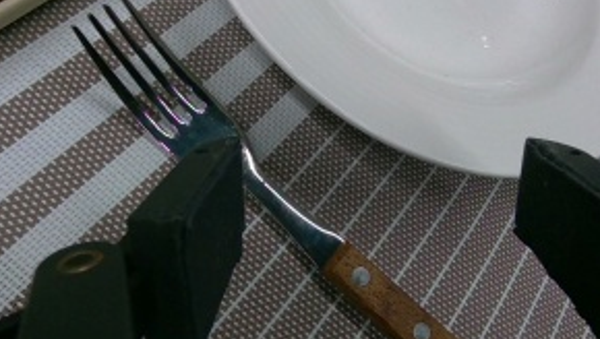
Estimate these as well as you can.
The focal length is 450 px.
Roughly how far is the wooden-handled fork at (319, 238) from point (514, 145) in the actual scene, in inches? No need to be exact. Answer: 3 inches
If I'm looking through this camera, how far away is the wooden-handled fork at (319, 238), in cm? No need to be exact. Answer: 15 centimeters
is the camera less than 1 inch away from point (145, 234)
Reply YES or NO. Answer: NO
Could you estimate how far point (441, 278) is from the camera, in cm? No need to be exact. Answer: 16 centimeters
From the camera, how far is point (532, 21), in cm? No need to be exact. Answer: 19 centimeters
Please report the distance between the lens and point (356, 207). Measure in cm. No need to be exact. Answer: 16 centimeters
